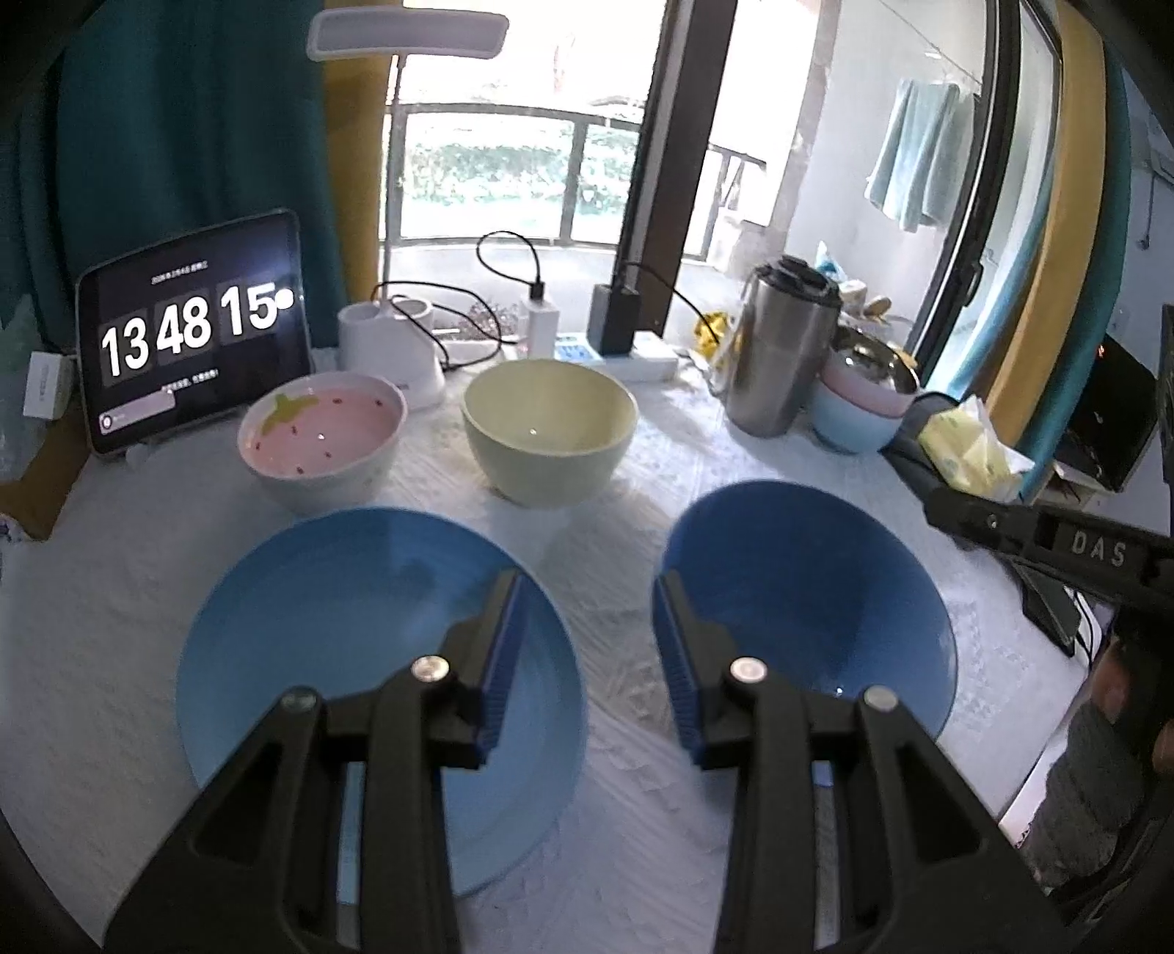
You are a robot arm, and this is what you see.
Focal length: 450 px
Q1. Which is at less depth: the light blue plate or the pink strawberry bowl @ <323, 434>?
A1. The light blue plate.

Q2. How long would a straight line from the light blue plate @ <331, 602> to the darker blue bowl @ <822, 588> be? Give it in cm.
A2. 28.3 cm.

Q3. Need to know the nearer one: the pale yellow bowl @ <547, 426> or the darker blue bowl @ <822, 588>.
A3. The darker blue bowl.

